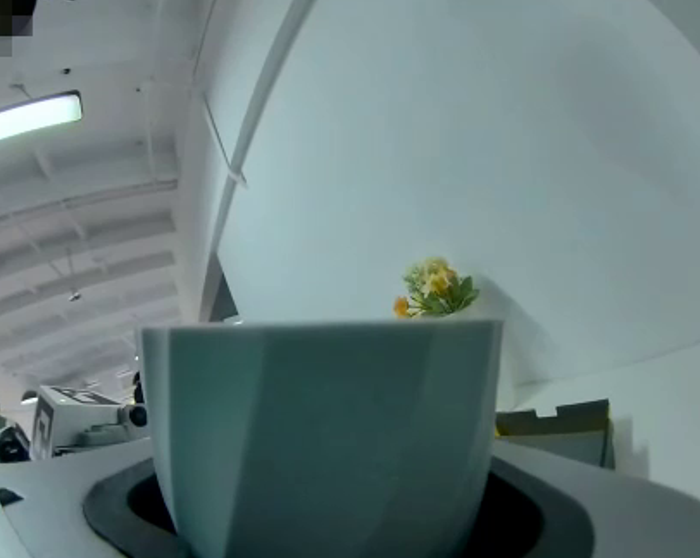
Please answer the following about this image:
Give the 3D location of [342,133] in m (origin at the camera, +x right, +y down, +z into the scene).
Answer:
(-0.019, -0.456, 0.766)

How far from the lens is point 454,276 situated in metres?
0.500

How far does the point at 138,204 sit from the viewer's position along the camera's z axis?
2769 mm

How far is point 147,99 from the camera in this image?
5.270 ft

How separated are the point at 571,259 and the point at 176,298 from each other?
235.04 inches

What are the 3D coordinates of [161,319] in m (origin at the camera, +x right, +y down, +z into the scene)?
(-3.931, 0.802, 4.622)

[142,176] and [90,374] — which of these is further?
[90,374]

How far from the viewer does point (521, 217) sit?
1.534 feet

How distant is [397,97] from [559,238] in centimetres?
49.7

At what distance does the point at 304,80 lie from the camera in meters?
0.824

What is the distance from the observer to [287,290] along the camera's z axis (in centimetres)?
128.6

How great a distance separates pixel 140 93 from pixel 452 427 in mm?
2779

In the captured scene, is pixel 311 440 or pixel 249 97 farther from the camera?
pixel 249 97

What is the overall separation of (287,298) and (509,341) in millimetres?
1035

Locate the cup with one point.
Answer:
(319,491)

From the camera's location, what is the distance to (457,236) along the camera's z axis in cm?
58.3

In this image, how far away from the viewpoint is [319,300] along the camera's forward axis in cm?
108.0

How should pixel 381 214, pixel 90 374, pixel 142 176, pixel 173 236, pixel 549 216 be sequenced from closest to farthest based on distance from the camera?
pixel 549 216, pixel 381 214, pixel 142 176, pixel 173 236, pixel 90 374
